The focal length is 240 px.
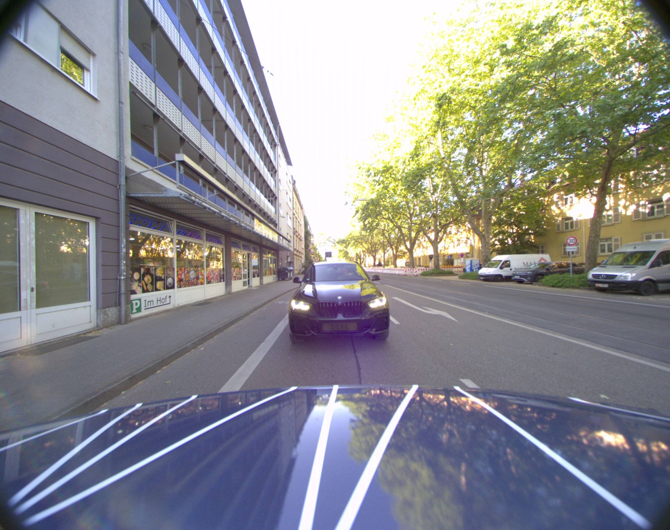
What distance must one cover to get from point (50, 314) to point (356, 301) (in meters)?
5.68

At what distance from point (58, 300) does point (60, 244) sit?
3.58 ft

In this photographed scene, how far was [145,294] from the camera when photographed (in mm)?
6618

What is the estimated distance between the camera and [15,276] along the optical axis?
387cm

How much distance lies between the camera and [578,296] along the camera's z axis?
469 inches

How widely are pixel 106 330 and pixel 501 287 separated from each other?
2041cm

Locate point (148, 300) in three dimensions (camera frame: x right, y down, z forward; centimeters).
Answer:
(-539, 95, 675)

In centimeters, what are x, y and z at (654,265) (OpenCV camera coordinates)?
(1445, -10, 1069)

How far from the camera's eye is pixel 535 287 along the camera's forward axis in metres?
16.3

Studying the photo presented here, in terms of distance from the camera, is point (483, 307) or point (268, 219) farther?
point (268, 219)

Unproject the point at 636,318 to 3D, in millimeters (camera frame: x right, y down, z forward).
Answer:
(8487, 1446, 6660)

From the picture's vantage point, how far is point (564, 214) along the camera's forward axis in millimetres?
27545

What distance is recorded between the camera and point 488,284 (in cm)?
1858

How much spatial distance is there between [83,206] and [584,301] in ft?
52.8

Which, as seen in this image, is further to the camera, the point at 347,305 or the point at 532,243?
the point at 532,243

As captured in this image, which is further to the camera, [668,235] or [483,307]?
[668,235]

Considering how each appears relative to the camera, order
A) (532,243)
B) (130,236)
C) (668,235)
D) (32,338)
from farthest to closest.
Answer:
(532,243), (668,235), (130,236), (32,338)

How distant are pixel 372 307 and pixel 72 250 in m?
6.12

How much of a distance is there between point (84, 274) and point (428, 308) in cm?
976

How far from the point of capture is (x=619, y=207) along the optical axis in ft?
73.3

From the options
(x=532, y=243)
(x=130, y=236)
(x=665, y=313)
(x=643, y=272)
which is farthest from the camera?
(x=532, y=243)

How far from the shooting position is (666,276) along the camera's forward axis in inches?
425

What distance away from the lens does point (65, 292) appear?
4.63m
